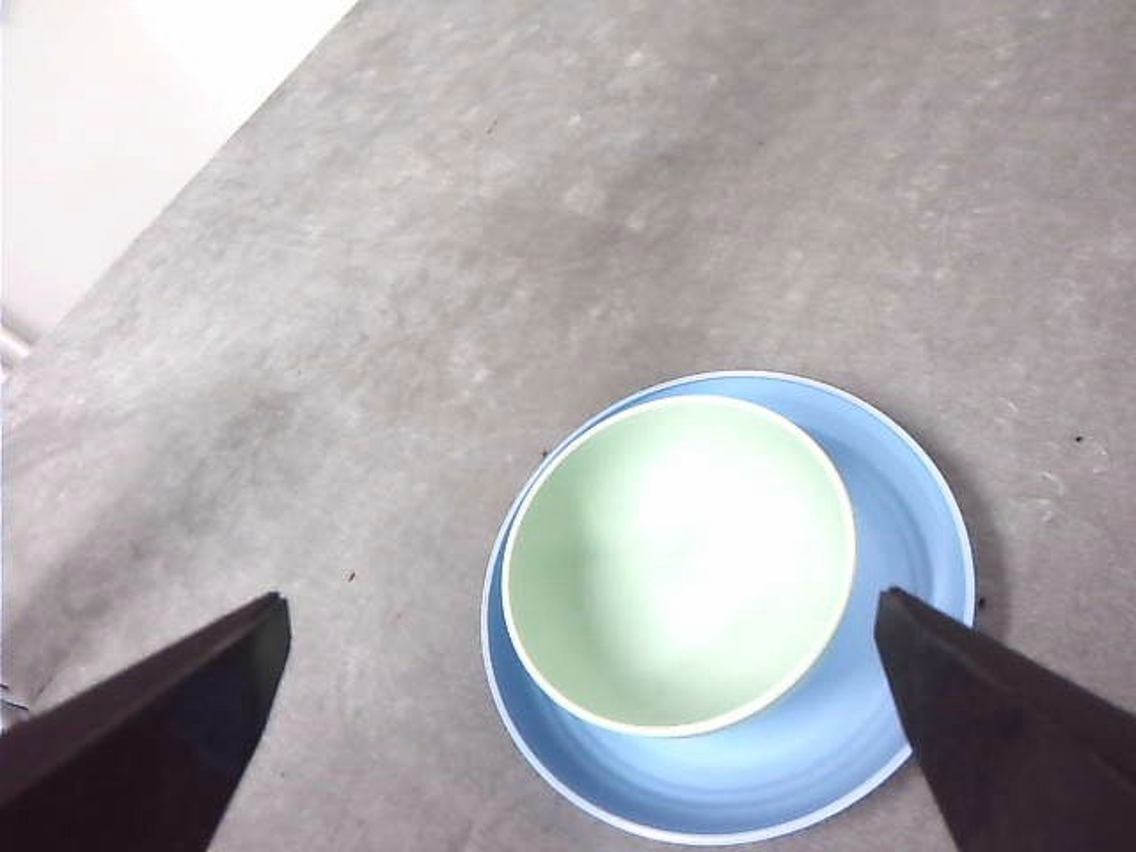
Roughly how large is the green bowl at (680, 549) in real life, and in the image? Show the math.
True size ≈ 12.9 cm
Edge pixels: (504, 566), (854, 566)
Size in pixels = 854 − 504 = 350 px
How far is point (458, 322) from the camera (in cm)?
50.7
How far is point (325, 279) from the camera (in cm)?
59.2
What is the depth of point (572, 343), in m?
0.46
